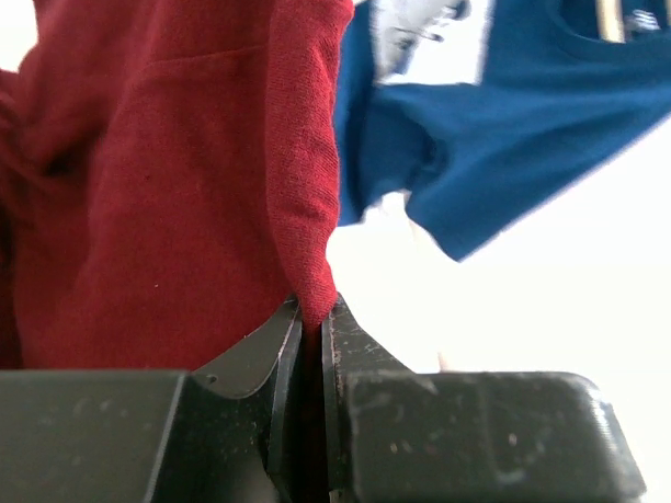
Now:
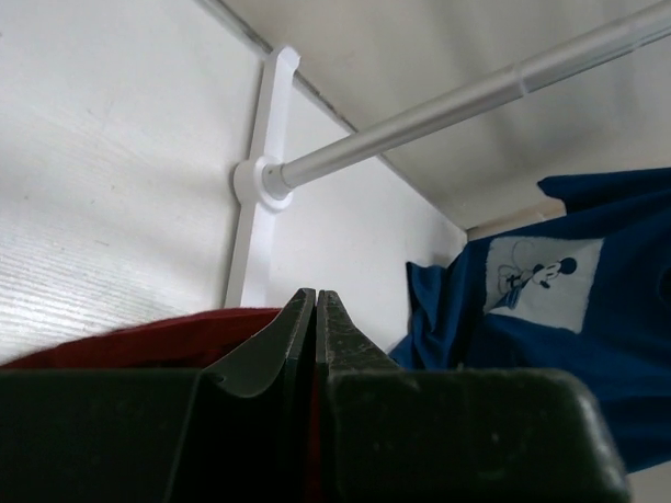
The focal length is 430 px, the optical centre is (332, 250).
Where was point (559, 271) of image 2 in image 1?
[453, 18]
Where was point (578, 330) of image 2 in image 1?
[477, 81]
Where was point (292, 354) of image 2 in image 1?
on the gripper
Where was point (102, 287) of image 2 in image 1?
out of view
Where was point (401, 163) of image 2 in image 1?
out of view
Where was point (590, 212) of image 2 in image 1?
out of view
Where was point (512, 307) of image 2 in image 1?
[405, 72]
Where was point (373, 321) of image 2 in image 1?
hidden
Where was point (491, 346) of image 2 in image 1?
[386, 120]
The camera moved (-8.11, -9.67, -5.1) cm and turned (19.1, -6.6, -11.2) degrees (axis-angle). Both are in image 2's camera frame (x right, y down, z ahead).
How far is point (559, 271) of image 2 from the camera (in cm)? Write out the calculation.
Match in image 1: (453, 18)
Lens distortion: small
With the camera's turn undone = (453, 18) rotated by (-19.1, 6.6, 11.2) degrees = (520, 203)
Parallax in y = 203 - 271 = -68 px
Pixels from centre = 203 - 250 = -47 px
Depth = (focal length * move down - pixels from centre * move ahead) / parallax = (430 * (-9.67) - (-47) * (-5.1)) / (-68) = (-4158.1 - 239.7) / (-68) = -4397.8 / (-68) = 64.7 cm
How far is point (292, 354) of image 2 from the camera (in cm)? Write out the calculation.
Match in image 1: it moves with the camera, so can't triangulate
Depth by eye ~ 8.7 cm
